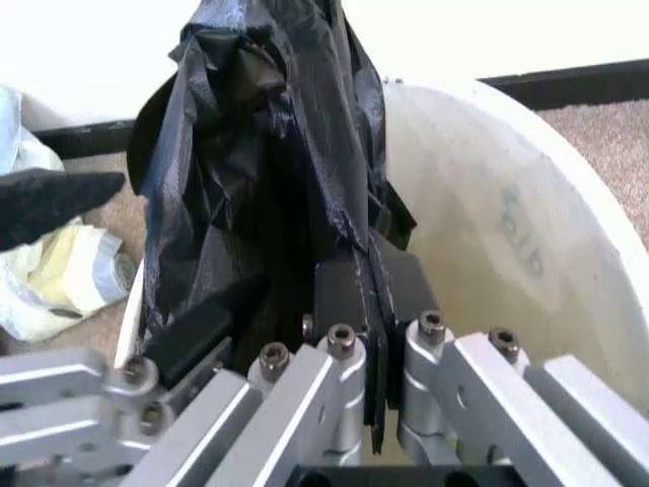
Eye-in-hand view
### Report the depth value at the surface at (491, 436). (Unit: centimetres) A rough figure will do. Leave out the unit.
7

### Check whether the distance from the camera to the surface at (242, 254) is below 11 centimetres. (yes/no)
no

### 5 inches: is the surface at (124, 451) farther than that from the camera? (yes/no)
no

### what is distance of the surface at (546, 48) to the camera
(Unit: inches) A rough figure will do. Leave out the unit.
16

